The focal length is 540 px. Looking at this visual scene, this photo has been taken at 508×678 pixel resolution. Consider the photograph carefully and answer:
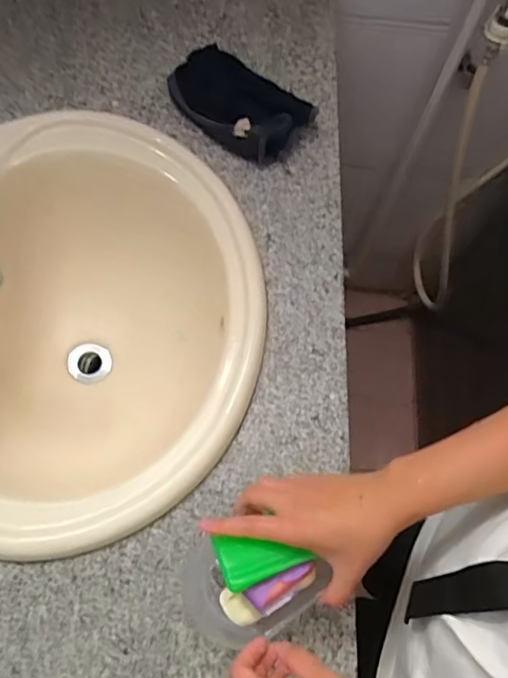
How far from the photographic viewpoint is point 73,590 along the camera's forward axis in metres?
0.485

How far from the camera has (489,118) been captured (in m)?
1.103

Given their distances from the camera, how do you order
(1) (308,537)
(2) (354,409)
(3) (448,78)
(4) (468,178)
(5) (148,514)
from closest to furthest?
(1) (308,537), (5) (148,514), (3) (448,78), (4) (468,178), (2) (354,409)

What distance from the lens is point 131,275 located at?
0.754 metres

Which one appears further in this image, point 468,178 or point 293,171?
point 468,178

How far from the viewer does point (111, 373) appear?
747 millimetres

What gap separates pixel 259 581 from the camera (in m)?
0.431

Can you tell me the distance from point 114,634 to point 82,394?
329mm

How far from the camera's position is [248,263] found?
65.1 cm

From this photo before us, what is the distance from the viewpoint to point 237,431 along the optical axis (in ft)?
1.856

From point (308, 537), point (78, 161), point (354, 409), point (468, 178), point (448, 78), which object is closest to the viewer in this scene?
point (308, 537)

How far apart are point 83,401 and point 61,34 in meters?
0.509

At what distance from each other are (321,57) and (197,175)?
0.262 m

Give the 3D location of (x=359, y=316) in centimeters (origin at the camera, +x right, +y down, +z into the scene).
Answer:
(29.2, -5.1, 153.3)

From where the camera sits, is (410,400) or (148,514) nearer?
(148,514)

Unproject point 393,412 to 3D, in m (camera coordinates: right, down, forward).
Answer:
(0.360, 0.198, 1.389)

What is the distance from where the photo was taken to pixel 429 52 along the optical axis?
0.973 meters

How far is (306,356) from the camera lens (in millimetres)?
613

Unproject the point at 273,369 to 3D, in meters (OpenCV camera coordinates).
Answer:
(0.021, 0.037, 0.602)

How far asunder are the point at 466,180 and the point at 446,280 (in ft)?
0.675

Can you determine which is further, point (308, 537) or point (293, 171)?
point (293, 171)

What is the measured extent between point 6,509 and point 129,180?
1.409 feet

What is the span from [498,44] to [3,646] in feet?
3.061
